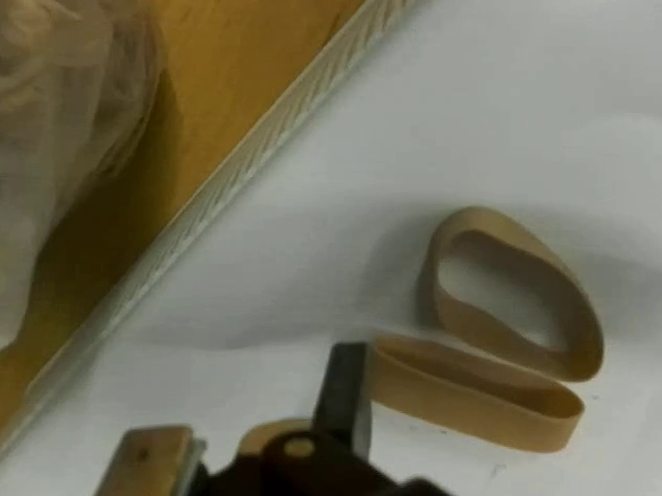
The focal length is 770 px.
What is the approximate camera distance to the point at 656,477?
0.20 meters

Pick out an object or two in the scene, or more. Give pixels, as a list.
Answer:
- flat-lying band (466, 409)

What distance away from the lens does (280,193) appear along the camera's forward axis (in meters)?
0.18

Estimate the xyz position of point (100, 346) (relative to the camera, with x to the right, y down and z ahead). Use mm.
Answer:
(-60, 26, 212)

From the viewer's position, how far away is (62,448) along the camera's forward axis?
0.23 m

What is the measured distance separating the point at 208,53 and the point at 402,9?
0.19 m

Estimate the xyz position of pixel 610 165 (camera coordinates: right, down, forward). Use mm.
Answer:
(64, -19, 171)

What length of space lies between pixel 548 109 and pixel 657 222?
0.126ft

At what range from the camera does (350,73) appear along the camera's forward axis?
0.17 metres

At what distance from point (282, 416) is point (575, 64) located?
0.389 ft

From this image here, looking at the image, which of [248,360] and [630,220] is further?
[248,360]

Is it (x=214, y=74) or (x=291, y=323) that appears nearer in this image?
(x=291, y=323)

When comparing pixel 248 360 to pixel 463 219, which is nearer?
pixel 463 219

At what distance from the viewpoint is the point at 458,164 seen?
6.93 inches

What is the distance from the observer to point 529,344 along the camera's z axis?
191mm

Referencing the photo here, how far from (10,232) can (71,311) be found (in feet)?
0.93

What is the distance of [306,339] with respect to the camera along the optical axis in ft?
0.66

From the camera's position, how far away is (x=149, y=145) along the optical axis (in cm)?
36.1
